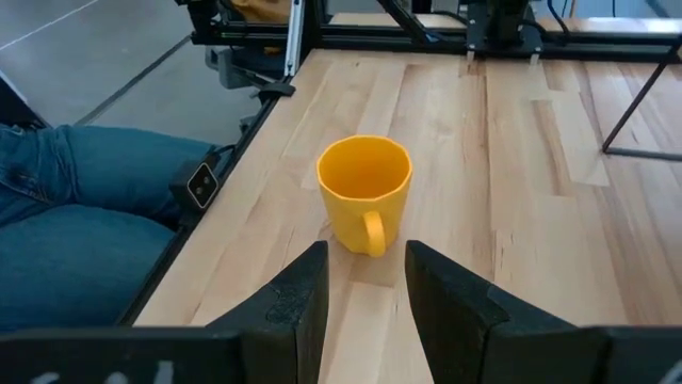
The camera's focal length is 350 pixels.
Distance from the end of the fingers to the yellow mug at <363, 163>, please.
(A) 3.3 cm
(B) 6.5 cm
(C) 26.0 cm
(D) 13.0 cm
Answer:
C
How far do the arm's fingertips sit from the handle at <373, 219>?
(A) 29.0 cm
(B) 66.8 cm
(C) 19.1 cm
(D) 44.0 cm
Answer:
C
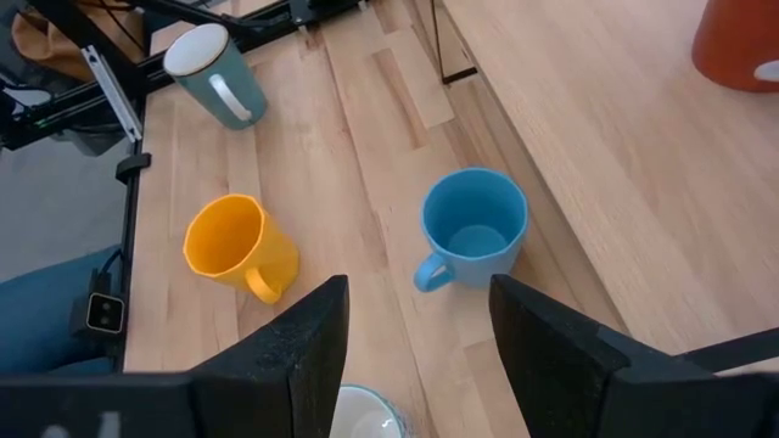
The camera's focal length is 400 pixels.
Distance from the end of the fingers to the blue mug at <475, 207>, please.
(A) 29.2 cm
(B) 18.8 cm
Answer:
A
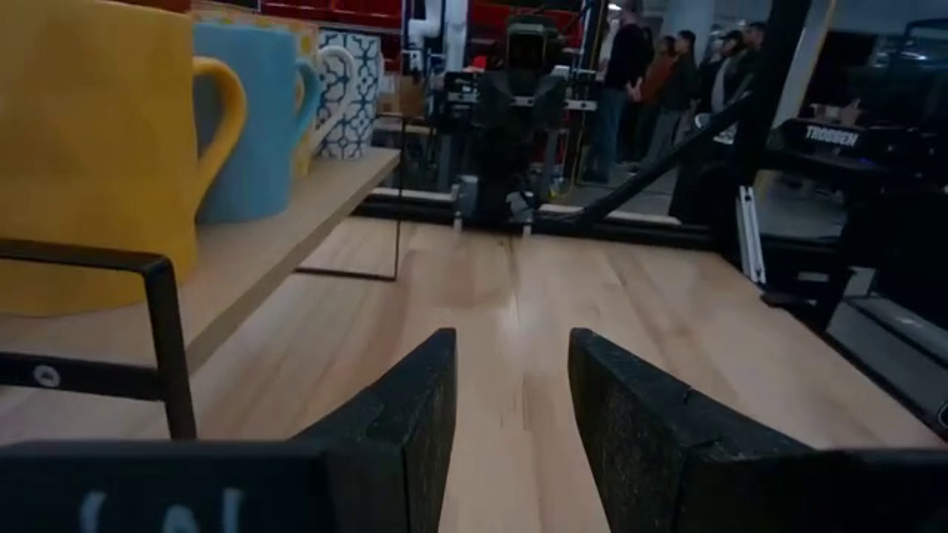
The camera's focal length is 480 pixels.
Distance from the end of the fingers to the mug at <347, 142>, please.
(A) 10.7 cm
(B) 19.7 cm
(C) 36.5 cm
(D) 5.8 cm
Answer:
C
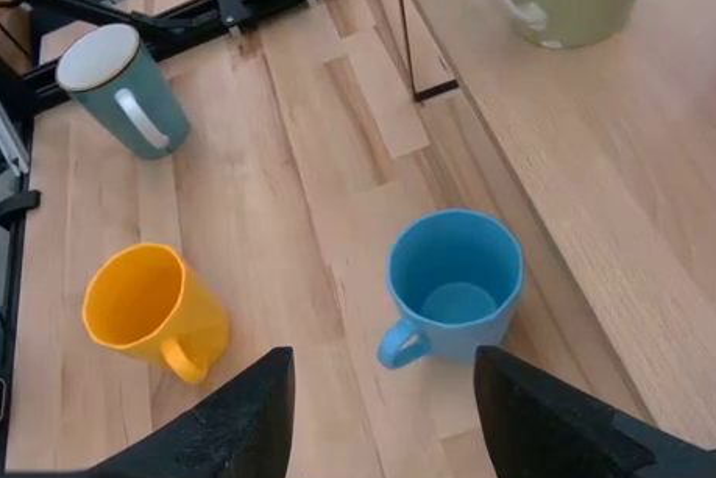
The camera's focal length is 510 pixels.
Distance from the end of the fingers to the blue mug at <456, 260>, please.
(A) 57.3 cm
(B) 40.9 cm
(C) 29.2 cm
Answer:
C
